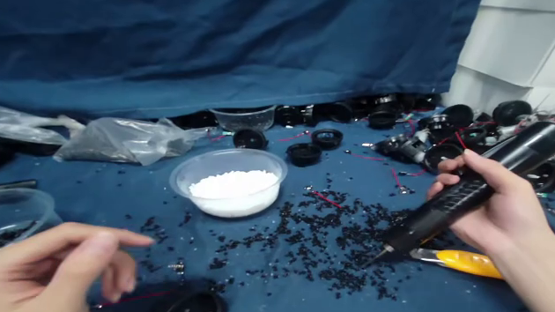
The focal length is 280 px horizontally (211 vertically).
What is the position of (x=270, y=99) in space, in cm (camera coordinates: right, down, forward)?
(-1.0, -14.1, 58.9)

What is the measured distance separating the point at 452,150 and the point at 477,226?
22.6 cm

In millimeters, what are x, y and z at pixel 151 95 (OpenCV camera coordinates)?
(-222, -140, 585)

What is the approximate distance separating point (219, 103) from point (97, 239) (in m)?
0.46

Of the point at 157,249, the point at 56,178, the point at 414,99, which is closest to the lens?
the point at 157,249

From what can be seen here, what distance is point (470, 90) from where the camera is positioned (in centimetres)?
59.3

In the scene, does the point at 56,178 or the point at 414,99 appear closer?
the point at 56,178

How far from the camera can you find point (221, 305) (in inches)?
9.26

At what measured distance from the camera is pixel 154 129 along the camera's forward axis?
54.0cm

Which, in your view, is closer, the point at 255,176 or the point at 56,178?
the point at 255,176

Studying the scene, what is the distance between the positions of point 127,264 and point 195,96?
46.7 cm

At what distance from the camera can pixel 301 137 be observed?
0.56 meters

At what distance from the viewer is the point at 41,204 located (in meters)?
0.33

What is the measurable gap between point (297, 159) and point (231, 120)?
0.694 feet

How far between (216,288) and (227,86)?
0.47 metres

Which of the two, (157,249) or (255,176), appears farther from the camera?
(255,176)

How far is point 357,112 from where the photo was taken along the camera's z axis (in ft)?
2.11

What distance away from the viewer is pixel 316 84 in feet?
1.91

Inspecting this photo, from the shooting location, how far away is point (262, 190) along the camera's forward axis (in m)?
0.36

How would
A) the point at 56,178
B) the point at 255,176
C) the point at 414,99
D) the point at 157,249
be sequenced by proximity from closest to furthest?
the point at 157,249
the point at 255,176
the point at 56,178
the point at 414,99

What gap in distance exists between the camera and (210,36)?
1.721 feet

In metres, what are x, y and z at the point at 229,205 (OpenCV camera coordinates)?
(-0.057, 0.081, 0.348)

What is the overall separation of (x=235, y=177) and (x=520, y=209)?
0.33 m
